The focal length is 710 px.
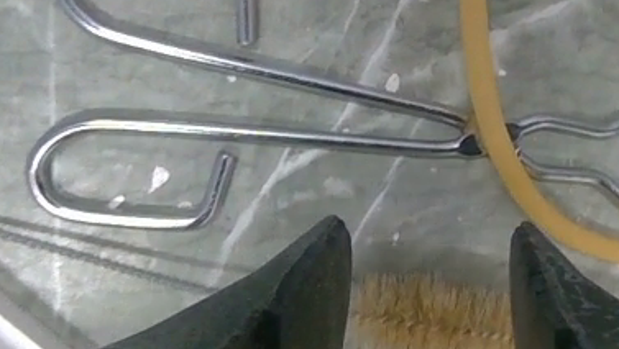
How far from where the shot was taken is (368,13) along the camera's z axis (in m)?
0.192

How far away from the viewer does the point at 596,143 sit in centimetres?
20.5

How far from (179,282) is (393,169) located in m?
0.068

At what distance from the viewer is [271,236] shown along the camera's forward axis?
209 mm

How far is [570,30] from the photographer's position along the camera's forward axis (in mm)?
195

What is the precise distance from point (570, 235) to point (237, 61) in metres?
0.112

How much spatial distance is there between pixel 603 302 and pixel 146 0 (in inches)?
5.51

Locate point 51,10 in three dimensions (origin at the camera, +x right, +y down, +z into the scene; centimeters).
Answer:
(-6.2, -4.1, 19.0)

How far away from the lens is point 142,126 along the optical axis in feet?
0.652

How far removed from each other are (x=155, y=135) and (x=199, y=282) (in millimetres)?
44

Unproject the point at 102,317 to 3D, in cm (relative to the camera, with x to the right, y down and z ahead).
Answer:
(-5.5, 3.9, 21.3)

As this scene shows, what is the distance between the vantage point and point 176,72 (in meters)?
0.195

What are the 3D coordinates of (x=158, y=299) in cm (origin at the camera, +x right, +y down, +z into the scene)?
(-4.1, 3.5, 21.2)

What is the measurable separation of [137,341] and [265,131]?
0.378 ft

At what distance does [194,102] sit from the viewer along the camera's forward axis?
197 millimetres

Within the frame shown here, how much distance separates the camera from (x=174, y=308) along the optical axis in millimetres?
213

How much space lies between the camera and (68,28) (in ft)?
0.628

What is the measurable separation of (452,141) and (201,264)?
0.258ft
